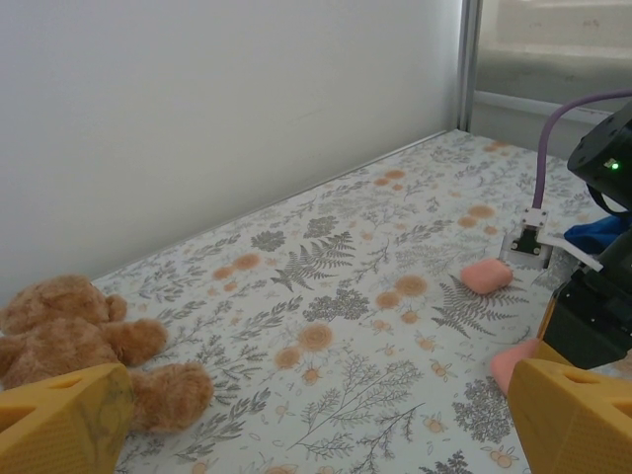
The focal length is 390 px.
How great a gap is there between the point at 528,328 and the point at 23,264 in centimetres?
72.9

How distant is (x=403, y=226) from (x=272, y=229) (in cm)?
22.2

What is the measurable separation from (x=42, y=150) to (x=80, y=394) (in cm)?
62.0

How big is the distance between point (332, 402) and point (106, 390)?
0.344 metres

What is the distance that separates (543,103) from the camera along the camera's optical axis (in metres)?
0.843

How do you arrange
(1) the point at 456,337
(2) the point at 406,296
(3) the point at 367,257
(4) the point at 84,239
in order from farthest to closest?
(4) the point at 84,239 > (3) the point at 367,257 > (2) the point at 406,296 > (1) the point at 456,337

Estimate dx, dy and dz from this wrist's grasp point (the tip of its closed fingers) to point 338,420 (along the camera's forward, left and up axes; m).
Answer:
(0.283, -0.024, -0.143)

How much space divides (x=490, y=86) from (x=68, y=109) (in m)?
0.889

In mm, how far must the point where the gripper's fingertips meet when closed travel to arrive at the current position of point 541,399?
49

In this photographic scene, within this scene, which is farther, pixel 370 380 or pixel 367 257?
pixel 367 257

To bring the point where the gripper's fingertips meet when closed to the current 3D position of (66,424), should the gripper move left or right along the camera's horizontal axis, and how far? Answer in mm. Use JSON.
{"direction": "left", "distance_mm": 47}

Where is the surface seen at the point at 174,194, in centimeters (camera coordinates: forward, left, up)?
(69.6, 24.7, 7.8)

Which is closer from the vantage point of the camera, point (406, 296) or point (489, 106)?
point (406, 296)

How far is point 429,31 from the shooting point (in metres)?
0.838

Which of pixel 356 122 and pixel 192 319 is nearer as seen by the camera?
pixel 192 319

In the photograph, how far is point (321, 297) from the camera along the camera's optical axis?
1.706 ft

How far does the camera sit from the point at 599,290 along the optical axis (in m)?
0.305

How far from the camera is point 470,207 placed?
649 mm

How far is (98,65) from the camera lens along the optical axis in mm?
554

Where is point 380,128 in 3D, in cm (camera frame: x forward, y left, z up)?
(88.8, -15.7, 24.8)

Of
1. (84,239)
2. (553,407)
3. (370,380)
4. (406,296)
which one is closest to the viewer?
(553,407)

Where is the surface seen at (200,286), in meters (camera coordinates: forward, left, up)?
(0.574, 0.164, -0.073)

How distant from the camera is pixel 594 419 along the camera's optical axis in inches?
2.65

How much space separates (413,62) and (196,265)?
2.092 feet

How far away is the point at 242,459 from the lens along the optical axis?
0.357 m

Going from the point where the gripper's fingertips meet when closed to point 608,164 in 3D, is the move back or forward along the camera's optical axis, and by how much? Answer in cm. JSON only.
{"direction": "forward", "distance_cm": 19.5}

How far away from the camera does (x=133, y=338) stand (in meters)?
0.458
